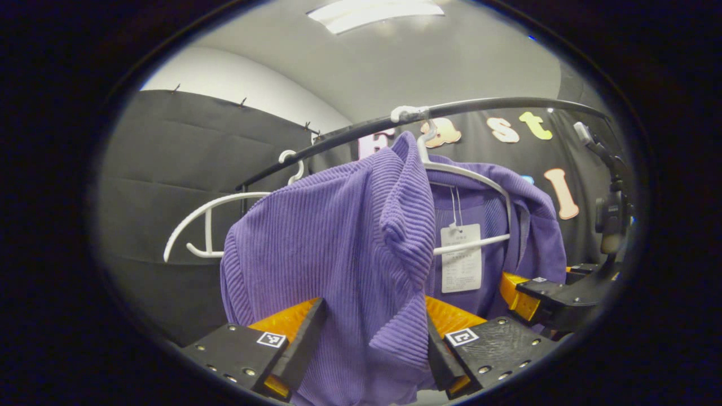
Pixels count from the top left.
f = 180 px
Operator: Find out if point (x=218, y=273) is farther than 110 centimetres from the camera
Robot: No.
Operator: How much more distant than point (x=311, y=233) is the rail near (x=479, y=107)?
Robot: 2.4 centimetres.
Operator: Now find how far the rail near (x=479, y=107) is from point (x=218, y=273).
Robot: 106.4 centimetres.
